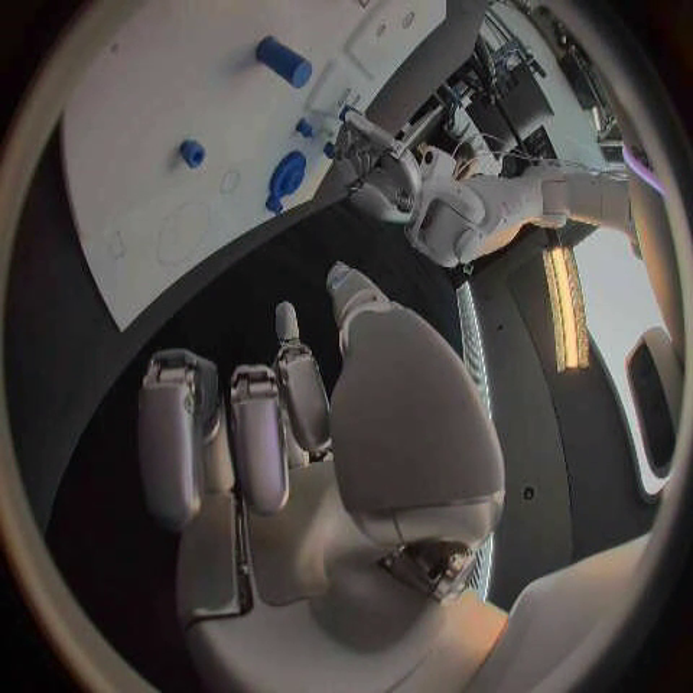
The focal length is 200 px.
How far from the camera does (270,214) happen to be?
28.0 centimetres

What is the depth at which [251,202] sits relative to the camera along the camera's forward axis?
0.21 meters

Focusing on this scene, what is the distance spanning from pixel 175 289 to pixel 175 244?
75mm

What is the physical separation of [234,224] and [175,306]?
0.12m

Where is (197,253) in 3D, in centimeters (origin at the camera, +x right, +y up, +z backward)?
(-16.7, 8.6, -17.8)

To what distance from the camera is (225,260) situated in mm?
269

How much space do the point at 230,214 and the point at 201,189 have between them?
0.07 meters

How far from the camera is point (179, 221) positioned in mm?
124

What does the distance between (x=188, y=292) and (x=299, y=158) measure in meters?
0.21

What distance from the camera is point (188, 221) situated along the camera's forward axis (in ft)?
0.44

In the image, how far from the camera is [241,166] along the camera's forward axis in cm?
14.8

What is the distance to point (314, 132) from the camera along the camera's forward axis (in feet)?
0.65

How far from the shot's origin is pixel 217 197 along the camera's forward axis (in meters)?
0.15

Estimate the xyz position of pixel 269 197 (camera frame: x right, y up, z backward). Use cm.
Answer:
(-10.3, 17.0, -23.5)

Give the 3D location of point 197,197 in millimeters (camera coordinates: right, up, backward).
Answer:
(-128, 106, -125)

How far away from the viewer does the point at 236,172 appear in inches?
5.81
